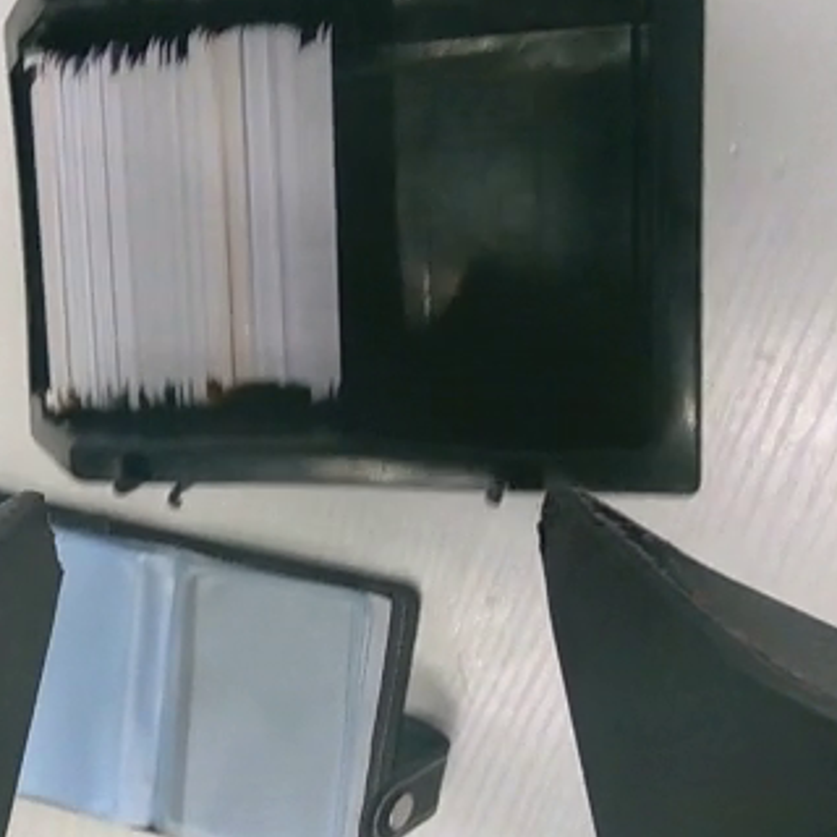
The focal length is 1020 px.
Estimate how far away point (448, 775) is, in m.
0.309
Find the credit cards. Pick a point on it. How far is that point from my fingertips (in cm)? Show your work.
Where the fingertips would meet: at (299, 511), depth ≈ 14.9 cm
Credit cards: at (181, 213), depth ≈ 24.7 cm
Forward = object depth - fingertip depth = 24.7 - 14.9 = 9.8 cm
Right of the fingertips ≈ -2.9 cm
Down from the fingertips ≈ -6.1 cm
Total distance = √(forward² + right² + down²) = √(9.8² + (-2.9)² + (-6.1)²) = 11.9 cm
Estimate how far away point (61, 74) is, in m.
0.250
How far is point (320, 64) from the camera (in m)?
0.226
